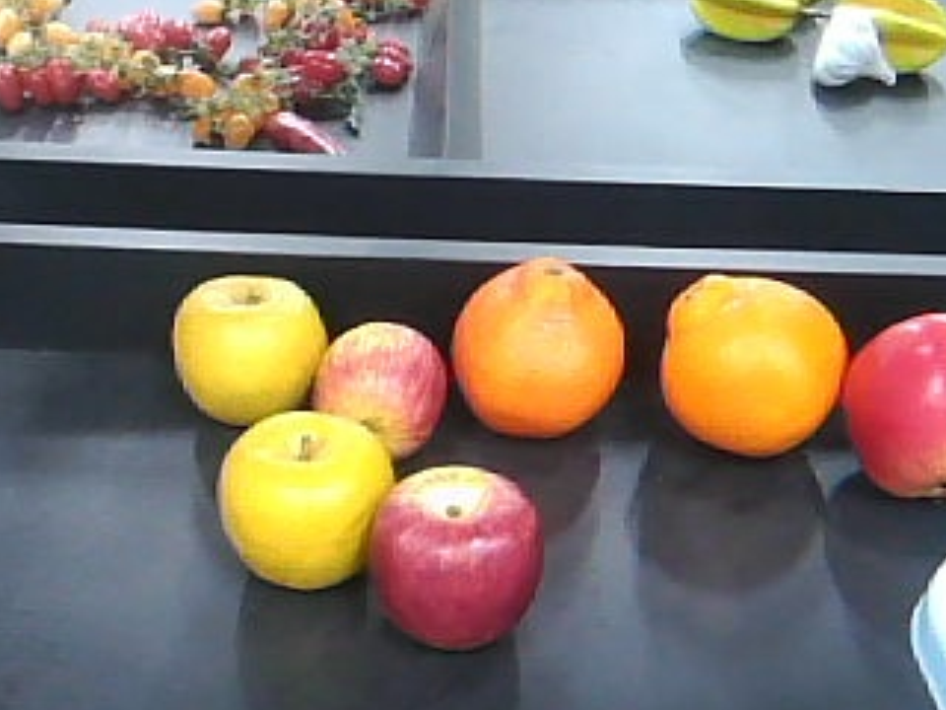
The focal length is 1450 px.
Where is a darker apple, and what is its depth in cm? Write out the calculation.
Pixel: (941, 397)
Endpoints: (941, 312), (941, 495)
Span in the image = 495 − 312 = 183 px
Actual span ≈ 8.9 cm
Distance from the camera = focal length × actual span ÷ span in the image = 1450 × 8.9 ÷ 183 = 70.5 cm
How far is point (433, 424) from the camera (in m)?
0.75
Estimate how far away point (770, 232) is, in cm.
89.4
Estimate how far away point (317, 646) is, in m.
0.64
